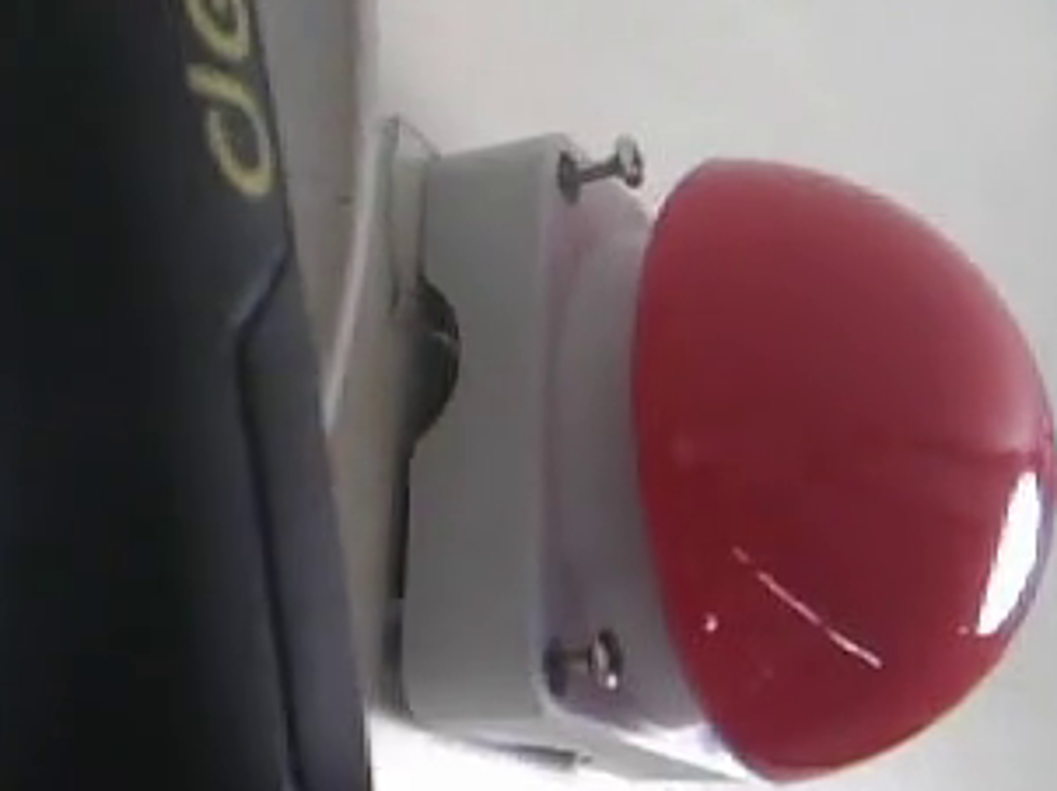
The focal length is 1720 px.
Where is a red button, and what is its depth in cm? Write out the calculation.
Location: (838, 386)
Opposite edges: (792, 170), (900, 741)
Apparent span = sqrt((900 - 792)^2 + (741 - 170)^2) = 581 px
Physical span: about 8.0 cm
Depth = focal length * physical span / apparent span = 1720 * 8.0 / 581 = 23.7 cm
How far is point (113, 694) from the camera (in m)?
0.092
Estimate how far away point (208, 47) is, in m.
0.099
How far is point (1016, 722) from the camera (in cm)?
60.8
